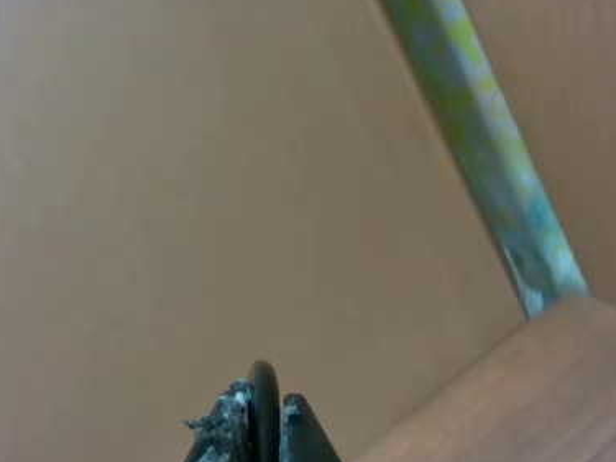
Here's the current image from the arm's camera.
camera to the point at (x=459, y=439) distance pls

about 58.1 cm

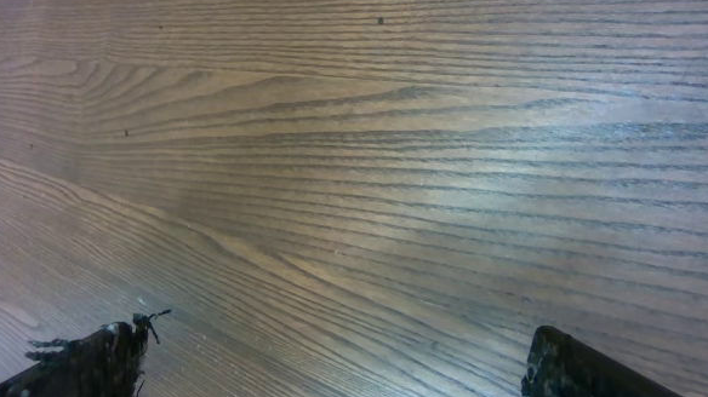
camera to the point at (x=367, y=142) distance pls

about 24.1 cm

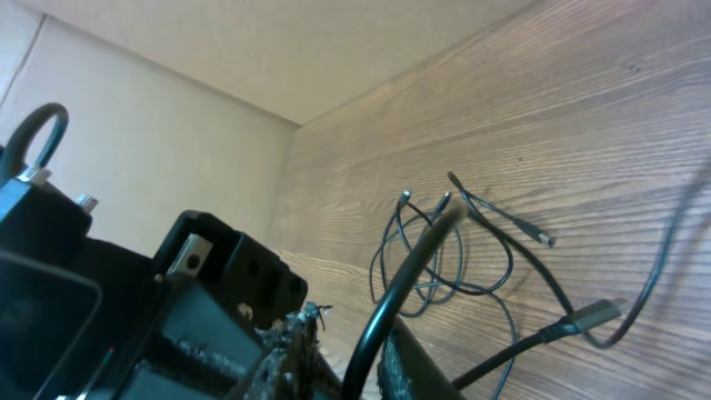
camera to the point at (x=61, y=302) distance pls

about 10.0 cm

